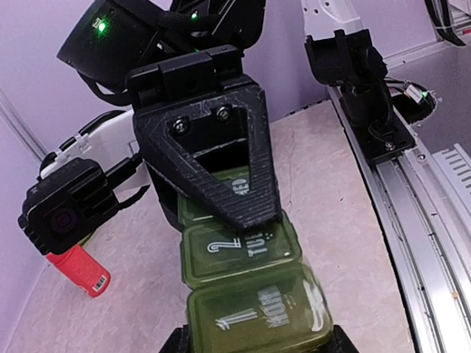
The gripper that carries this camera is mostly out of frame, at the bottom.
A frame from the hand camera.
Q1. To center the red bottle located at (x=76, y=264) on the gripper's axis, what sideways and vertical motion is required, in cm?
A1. Left: 26.4 cm; down: 20.8 cm

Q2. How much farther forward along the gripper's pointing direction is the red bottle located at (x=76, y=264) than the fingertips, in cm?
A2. Approx. 26.4 cm

